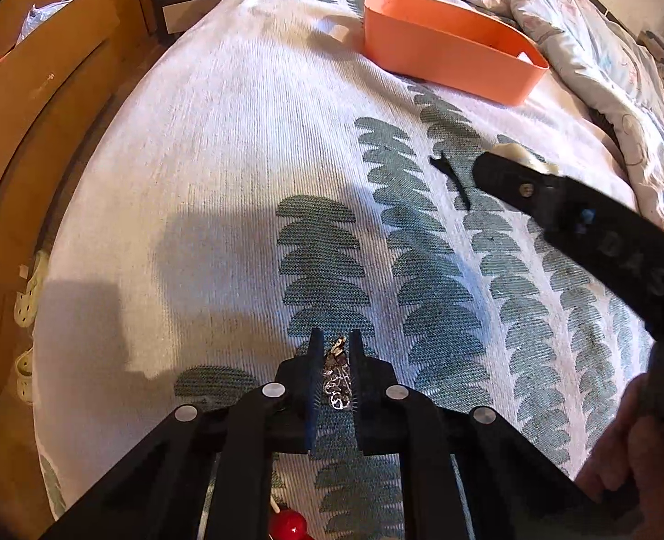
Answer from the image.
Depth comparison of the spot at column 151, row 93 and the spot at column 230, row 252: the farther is the spot at column 151, row 93.
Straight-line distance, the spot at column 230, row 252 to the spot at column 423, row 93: 20.5 cm.
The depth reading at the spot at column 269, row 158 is 16.6 cm.
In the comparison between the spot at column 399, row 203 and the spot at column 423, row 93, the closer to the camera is the spot at column 399, row 203.
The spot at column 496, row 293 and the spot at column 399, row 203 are 8.5 cm apart.
